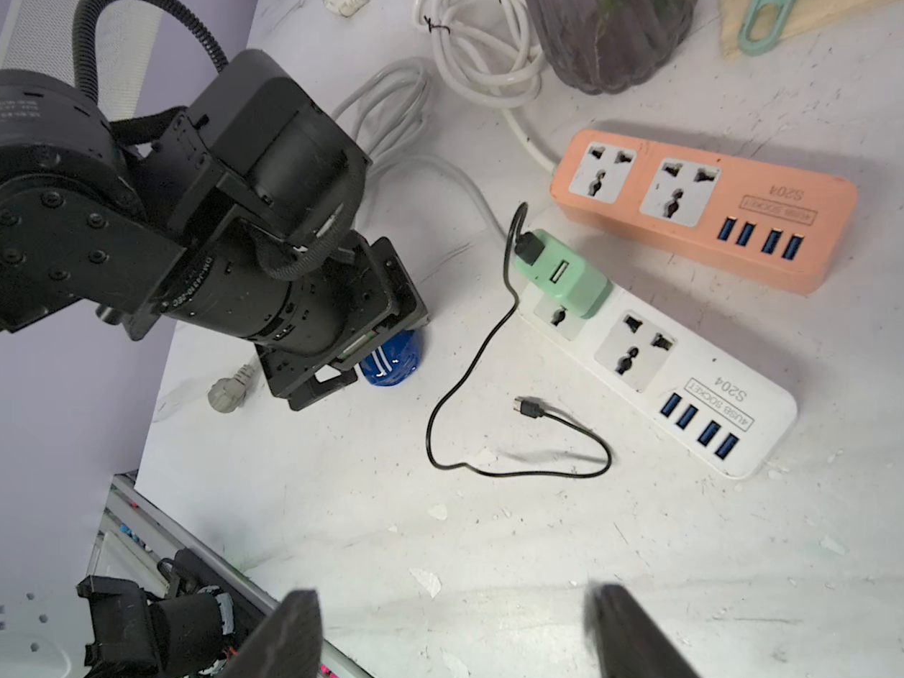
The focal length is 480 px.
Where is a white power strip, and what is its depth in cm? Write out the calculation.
Pixel: (715, 406)
Endpoints: (628, 399), (680, 324)
Span in the image = sqrt((680 - 628)**2 + (399 - 324)**2) = 91 px
Physical span ~ 4.8 cm
Distance from the camera = focal length * physical span / span in the image = 480 * 4.8 / 91 = 25.3 cm
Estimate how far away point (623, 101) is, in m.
0.34
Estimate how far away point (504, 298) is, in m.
0.37
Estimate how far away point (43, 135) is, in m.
0.17
